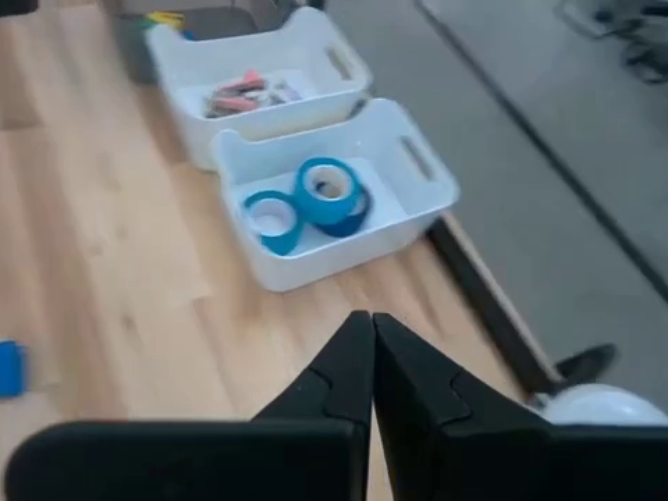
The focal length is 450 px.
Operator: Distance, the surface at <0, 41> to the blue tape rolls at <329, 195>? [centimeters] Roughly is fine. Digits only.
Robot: 41
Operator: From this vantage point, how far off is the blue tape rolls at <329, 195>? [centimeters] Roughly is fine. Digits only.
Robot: 43
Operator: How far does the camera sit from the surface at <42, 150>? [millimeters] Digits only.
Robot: 433
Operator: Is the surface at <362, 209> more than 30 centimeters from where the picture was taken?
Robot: Yes.
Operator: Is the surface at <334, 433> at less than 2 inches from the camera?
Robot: Yes.
